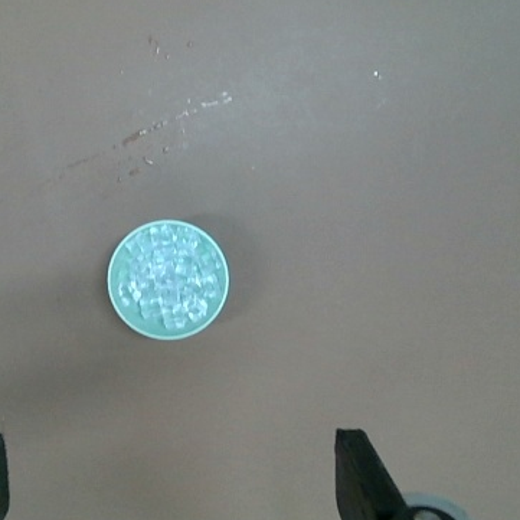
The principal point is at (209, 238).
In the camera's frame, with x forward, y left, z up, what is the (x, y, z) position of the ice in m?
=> (0.630, 0.047, -0.045)
